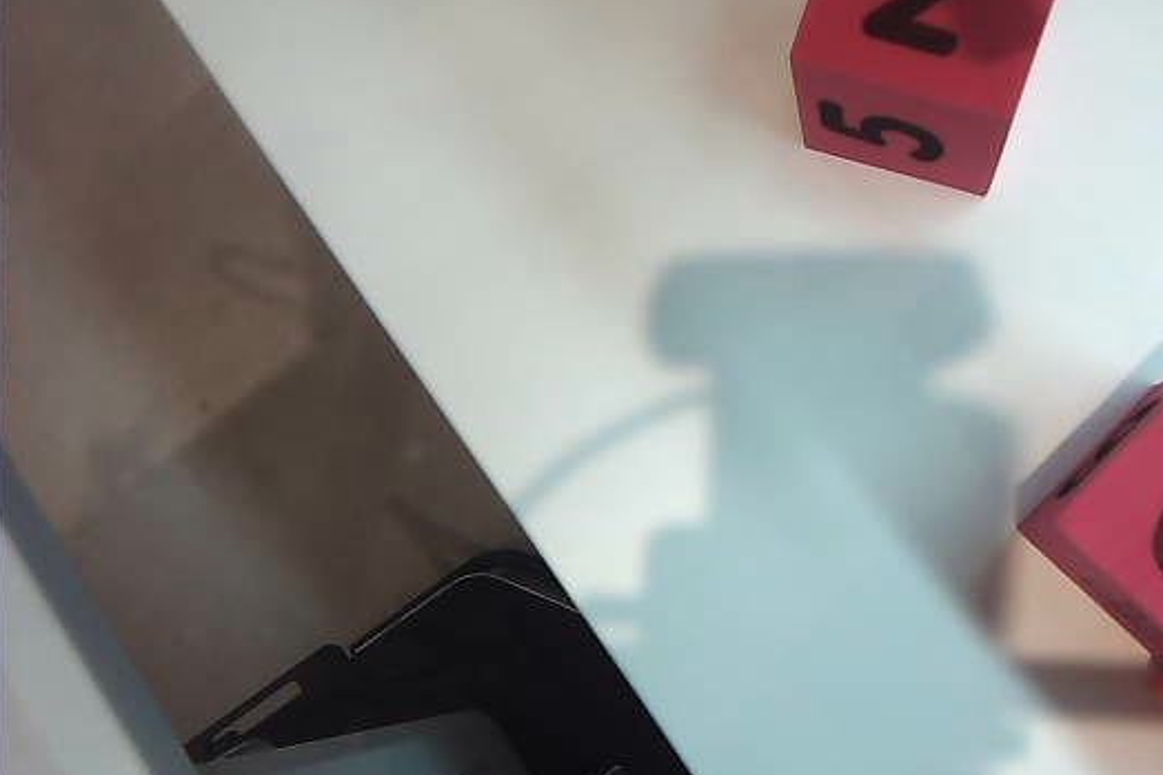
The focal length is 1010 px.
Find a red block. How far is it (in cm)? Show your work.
Pixel: (908, 78)
Edge pixels: (796, 33), (1019, 92)
Size in the image = √((1019 − 796)² + (92 − 33)²) = 231 px
Actual size ≈ 5.0 cm
Depth = focal length × actual size / size in the image = 1010 × 5.0 / 231 = 21.9 cm
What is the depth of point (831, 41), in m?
0.22
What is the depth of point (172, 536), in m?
1.12
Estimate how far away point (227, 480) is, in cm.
110.8
